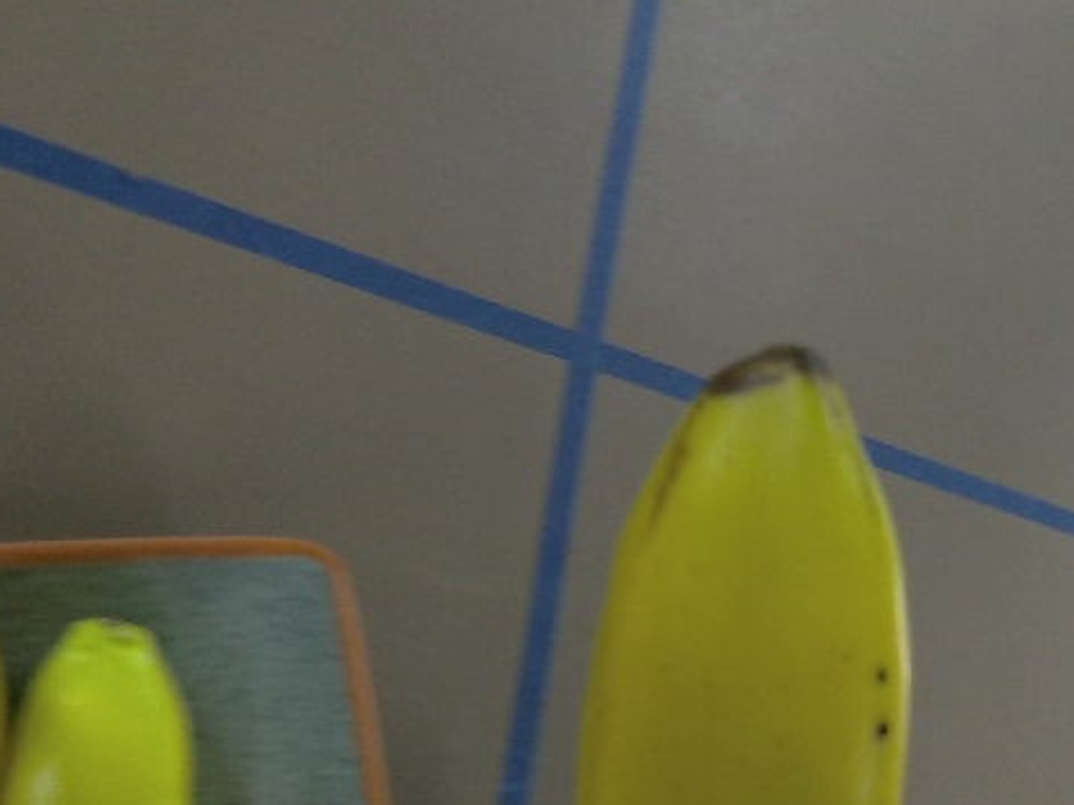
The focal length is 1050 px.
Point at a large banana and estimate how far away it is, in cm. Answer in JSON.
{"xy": [745, 740], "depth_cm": 10.1}
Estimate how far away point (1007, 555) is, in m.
0.418
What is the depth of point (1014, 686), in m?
0.418
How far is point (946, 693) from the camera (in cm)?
40.0
